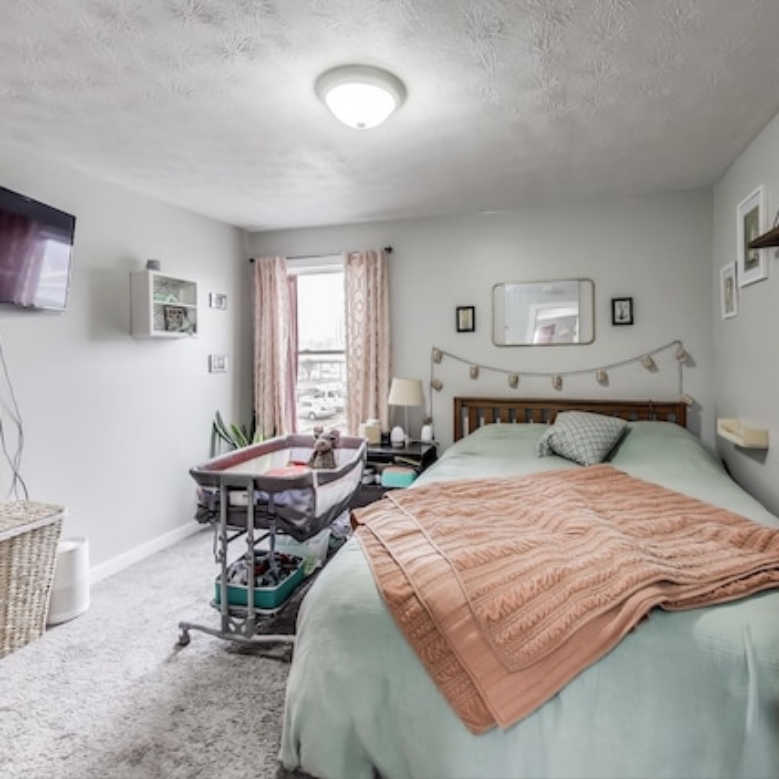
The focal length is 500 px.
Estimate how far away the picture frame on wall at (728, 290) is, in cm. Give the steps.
Edge pixels: (728, 263), (729, 318)
True size ~ 32.4 cm
Size in the image = sqrt((729 - 728)**2 + (318 - 263)**2) = 55 px
Distance from the camera = focal length * true size / size in the image = 500 * 32.4 / 55 = 294.5 cm
